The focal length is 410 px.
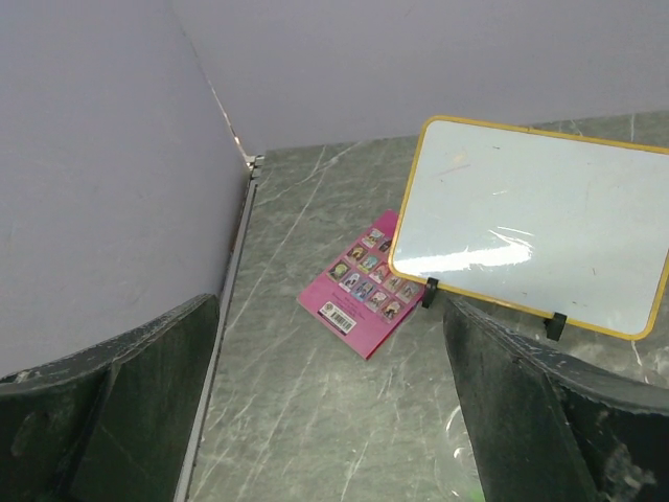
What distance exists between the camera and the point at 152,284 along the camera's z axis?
0.474m

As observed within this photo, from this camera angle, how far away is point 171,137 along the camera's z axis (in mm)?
537

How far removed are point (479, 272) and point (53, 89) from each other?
1.559 feet

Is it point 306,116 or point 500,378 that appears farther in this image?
point 306,116

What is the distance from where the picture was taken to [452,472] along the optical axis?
0.423 metres

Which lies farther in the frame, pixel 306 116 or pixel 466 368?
pixel 306 116

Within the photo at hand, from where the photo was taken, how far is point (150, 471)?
97 mm

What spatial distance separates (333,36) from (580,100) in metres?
0.403

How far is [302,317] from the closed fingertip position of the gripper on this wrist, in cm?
41.5

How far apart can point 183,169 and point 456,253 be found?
37.8 cm

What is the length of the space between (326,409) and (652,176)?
1.472 ft

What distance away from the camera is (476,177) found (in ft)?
1.640

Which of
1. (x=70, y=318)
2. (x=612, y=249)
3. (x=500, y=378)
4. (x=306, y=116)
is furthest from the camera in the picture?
(x=306, y=116)

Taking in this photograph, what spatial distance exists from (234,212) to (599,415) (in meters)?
0.692

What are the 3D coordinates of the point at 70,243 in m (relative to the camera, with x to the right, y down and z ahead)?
(-0.236, -0.010, 0.364)

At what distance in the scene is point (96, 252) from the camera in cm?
39.4

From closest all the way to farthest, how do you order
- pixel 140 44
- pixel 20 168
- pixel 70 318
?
1. pixel 20 168
2. pixel 70 318
3. pixel 140 44

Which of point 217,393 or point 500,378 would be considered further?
point 217,393

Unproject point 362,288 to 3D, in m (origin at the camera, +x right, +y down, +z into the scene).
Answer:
(0.039, 0.047, 0.557)

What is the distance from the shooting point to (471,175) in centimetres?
50.2

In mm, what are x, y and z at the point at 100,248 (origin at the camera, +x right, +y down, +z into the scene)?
(-228, -5, 399)

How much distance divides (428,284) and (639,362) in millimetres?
244

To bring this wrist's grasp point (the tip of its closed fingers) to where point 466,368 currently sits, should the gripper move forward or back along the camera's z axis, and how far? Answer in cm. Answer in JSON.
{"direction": "back", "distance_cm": 2.8}

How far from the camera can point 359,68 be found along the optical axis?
0.625 metres

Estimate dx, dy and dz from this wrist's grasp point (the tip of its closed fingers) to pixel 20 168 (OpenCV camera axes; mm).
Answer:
(-249, -86, 171)

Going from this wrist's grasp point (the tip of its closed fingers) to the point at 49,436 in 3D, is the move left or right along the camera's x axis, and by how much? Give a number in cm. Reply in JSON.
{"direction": "left", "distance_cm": 4.5}

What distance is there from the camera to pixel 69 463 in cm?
6.8
